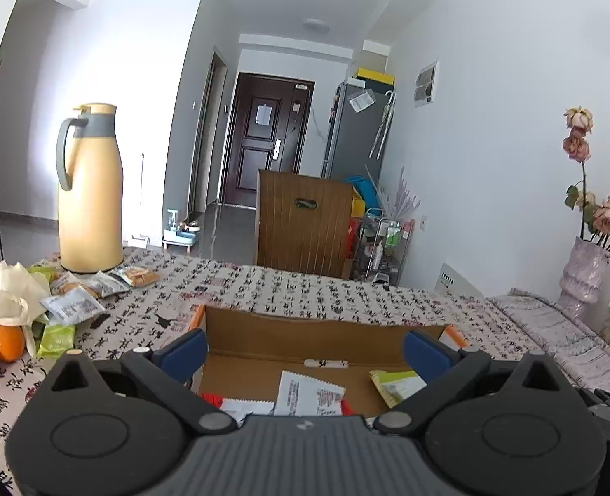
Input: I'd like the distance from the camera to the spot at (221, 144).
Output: 4.23 metres
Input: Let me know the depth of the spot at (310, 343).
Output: 0.37 metres
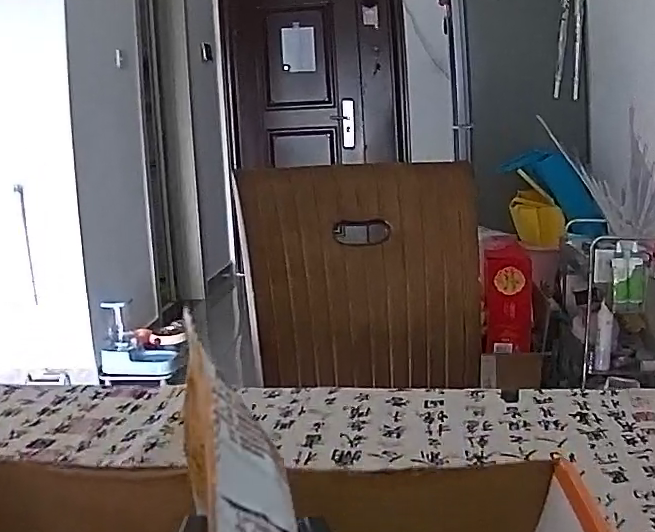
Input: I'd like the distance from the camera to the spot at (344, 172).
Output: 1.22 metres
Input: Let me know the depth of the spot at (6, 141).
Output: 2.69 metres
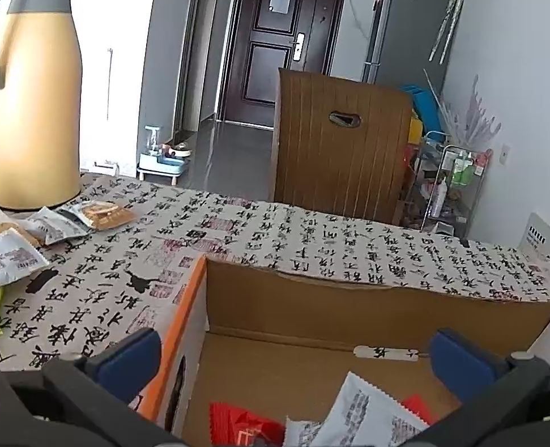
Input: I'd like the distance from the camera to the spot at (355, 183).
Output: 1.16 metres
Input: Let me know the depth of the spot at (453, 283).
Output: 0.48 metres
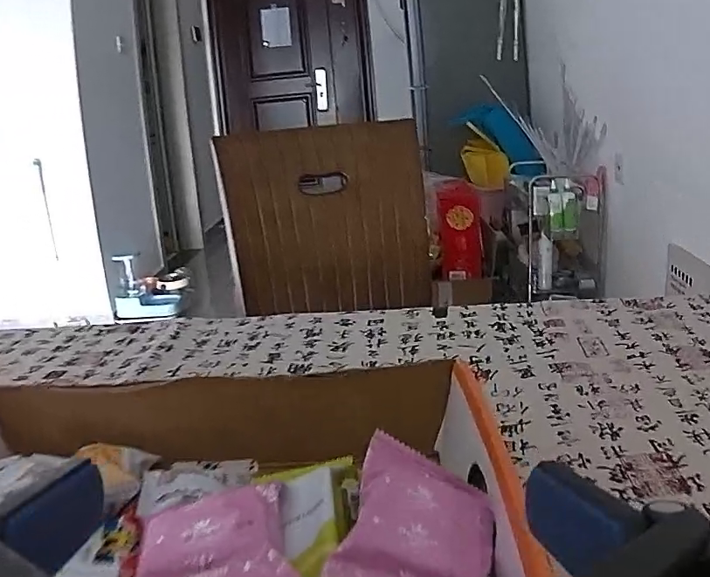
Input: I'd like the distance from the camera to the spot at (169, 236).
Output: 3.74 metres
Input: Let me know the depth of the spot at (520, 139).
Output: 2.58 metres
